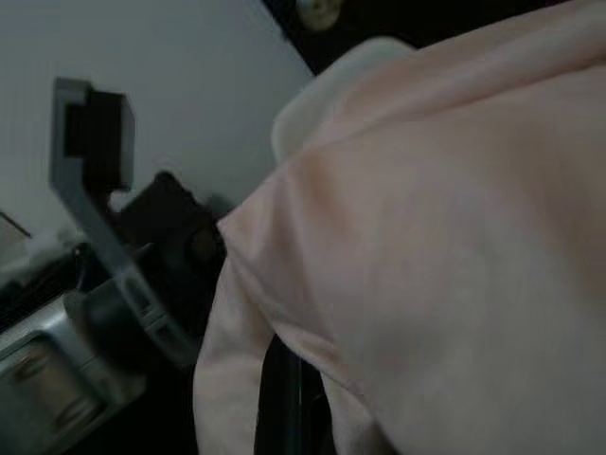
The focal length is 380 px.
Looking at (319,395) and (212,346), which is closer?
(319,395)

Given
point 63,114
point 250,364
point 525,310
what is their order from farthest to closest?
1. point 63,114
2. point 250,364
3. point 525,310

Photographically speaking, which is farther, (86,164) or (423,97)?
(86,164)

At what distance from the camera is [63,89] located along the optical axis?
0.133 metres

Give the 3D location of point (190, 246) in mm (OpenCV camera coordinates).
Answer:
(-42, 9, 143)

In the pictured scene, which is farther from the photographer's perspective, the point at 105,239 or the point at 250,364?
the point at 105,239

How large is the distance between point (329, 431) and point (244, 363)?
3.2 centimetres

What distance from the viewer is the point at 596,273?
2.35 inches

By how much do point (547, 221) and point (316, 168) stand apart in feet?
0.135

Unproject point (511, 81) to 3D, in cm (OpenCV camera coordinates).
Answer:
(4.1, -2.8, 7.3)

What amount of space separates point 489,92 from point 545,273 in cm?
3.6

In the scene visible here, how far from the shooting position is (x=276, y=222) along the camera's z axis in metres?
0.073

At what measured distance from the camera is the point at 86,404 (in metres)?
0.137

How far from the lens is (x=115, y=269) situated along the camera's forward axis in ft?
0.441

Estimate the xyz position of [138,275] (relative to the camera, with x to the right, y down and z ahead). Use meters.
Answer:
(-0.058, 0.018, 0.134)

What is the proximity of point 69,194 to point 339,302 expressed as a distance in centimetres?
11.2

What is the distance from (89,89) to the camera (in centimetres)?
13.7

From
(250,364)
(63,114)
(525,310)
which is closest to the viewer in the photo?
(525,310)

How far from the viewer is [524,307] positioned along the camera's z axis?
2.39 inches

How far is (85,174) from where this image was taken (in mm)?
134

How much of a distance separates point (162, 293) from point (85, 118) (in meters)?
0.068

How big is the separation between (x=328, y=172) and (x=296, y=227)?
0.012 metres

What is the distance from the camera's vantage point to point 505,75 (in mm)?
73
